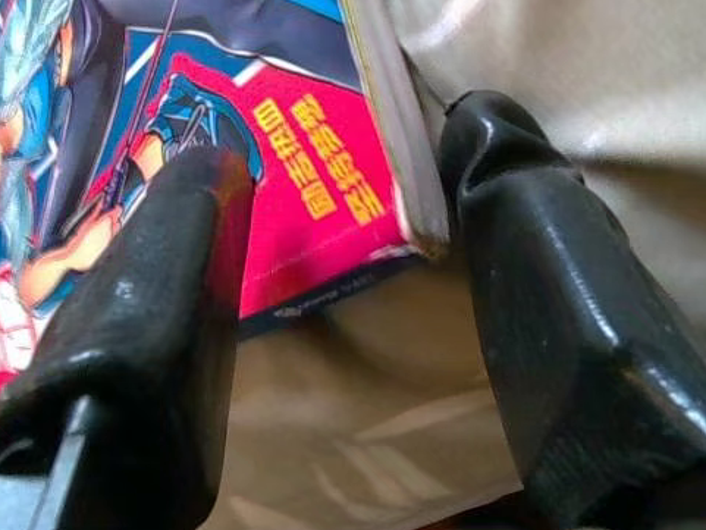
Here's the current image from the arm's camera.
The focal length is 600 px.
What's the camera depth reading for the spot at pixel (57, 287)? 168 millimetres
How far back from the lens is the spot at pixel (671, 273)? 83 millimetres
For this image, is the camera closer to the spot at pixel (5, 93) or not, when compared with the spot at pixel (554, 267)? no
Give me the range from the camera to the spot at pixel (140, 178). 142 millimetres
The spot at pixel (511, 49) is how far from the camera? 88 millimetres
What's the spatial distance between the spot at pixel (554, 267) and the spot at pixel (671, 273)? 26 millimetres
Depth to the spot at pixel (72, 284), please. 162 millimetres
